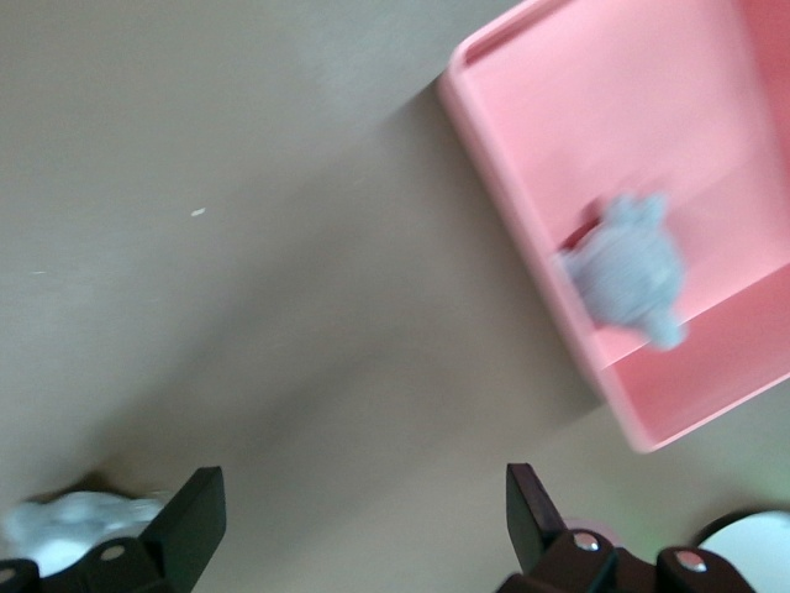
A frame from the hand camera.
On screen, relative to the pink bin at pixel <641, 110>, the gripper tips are lower.
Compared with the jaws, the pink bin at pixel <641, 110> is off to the right.
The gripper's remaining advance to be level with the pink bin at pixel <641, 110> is 22.8 centimeters.
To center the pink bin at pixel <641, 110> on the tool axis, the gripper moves 20.4 centimeters right and 18.1 centimeters up.
